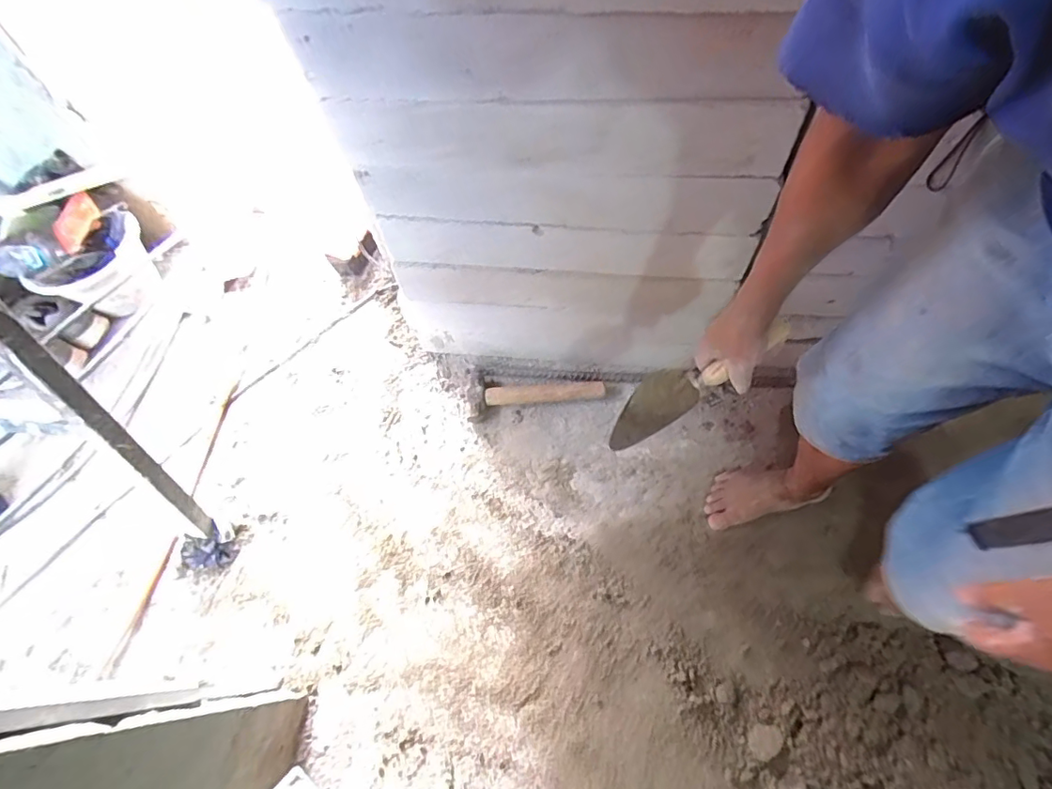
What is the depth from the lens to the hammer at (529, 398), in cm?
109.5
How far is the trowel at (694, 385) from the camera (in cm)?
74.0
